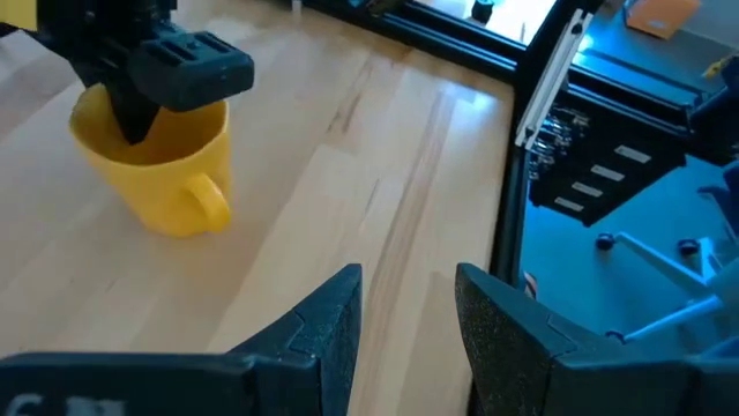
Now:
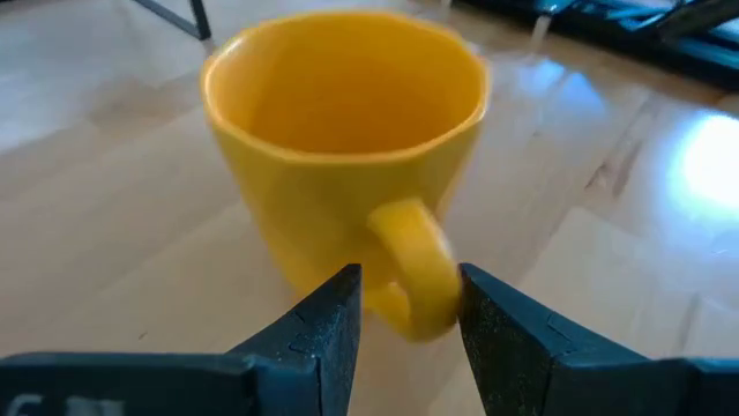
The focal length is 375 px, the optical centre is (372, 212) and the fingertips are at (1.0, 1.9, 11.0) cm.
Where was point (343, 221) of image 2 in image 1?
[174, 189]
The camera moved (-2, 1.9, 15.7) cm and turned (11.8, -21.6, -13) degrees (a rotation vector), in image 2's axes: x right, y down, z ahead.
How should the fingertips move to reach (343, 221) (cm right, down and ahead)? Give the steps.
Same point in image 1: (174, 189)
Lens distortion: small, but there's too little parallax to triangulate reliably
Depth by eye ~ 10.2 cm
Right of the camera = (x - centre x) * depth / focal length = (343 - 372) * 10.2 / 375 = -0.8 cm
Down from the camera = (y - centre y) * depth / focal length = (221 - 212) * 10.2 / 375 = 0.2 cm
From the fingertips = (right, down, depth) - fingertips = (-0.8, 0.2, 10.2) - (1.0, 1.9, 11.0) = (-1.8, -1.7, -0.8) cm
Is that point where the fingertips would close? no
